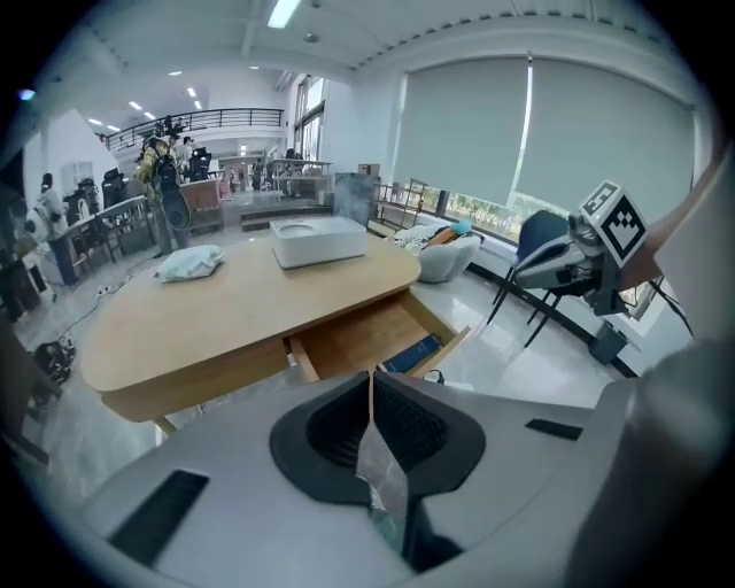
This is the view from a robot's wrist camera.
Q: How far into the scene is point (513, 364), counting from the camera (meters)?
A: Looks like 0.770 m.
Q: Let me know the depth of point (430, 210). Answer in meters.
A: It's roughly 2.284 m from the lens.
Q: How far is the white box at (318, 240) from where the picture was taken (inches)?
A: The depth is 17.0 in.
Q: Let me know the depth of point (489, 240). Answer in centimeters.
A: It's roughly 153.3 cm from the lens.
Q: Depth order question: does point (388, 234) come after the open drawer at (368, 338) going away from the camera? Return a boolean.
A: True
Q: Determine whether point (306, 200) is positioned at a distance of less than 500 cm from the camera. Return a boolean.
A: True
